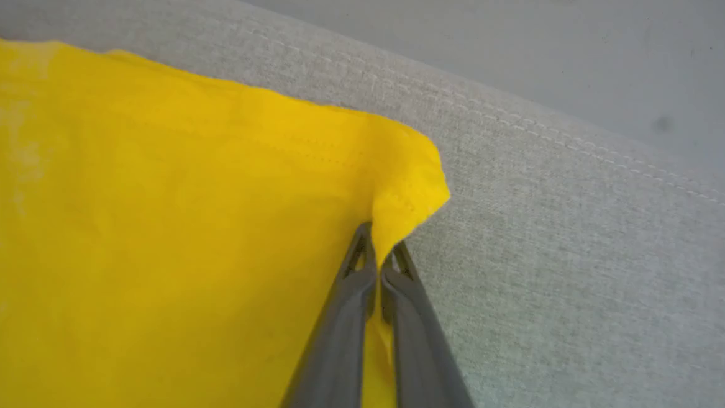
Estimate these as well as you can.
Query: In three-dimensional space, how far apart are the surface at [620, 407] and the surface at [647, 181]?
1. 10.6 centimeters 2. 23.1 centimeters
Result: 1
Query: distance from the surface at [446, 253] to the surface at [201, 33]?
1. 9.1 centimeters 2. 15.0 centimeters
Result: 2
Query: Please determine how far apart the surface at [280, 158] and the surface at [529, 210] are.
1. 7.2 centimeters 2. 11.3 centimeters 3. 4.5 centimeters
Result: 2
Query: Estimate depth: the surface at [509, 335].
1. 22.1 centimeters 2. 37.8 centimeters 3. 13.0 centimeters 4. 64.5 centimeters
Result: 3
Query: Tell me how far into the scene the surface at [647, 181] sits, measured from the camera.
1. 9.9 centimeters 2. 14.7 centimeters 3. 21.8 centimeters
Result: 2
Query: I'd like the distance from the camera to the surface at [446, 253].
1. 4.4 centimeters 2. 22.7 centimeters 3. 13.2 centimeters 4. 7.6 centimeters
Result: 3
